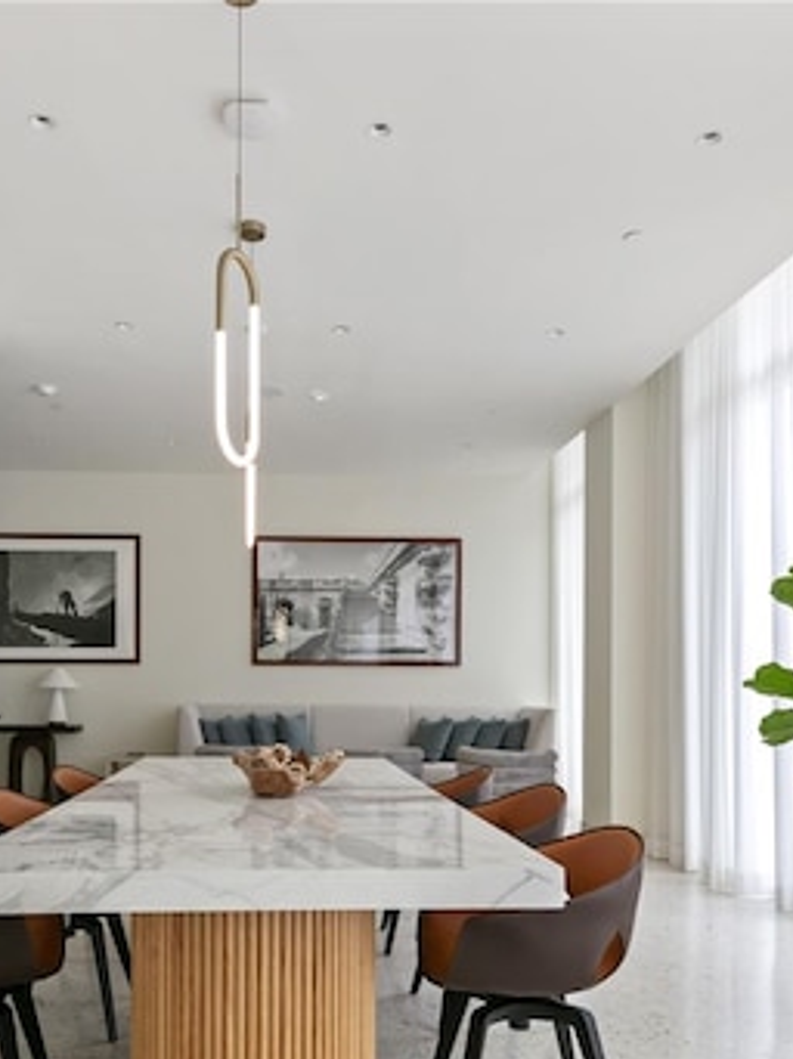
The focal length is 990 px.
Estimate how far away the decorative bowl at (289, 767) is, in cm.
285.1
